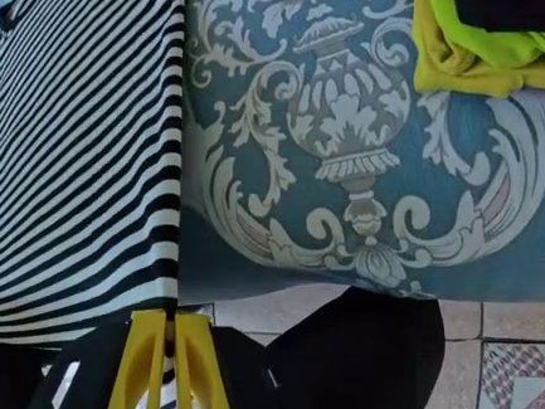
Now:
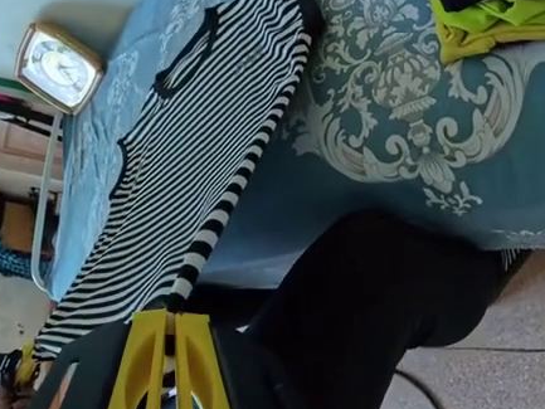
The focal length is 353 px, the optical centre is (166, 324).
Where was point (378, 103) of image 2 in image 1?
[297, 143]
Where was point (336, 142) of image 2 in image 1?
[228, 201]
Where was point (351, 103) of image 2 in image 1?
[253, 134]
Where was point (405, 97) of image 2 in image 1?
[345, 142]
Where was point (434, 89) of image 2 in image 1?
[398, 138]
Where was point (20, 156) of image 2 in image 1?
out of view
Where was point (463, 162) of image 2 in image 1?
[426, 264]
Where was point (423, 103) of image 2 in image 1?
[376, 161]
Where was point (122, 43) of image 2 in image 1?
out of view
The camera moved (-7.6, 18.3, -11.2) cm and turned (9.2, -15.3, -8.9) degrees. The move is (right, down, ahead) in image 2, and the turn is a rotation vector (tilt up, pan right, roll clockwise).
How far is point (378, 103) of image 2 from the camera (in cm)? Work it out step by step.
Same point in image 1: (297, 143)
Lens distortion: too large to triangulate
Depth ≈ 32.4 cm
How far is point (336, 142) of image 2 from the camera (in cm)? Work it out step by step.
Same point in image 1: (228, 201)
Lens distortion: too large to triangulate
Depth ≈ 37.6 cm
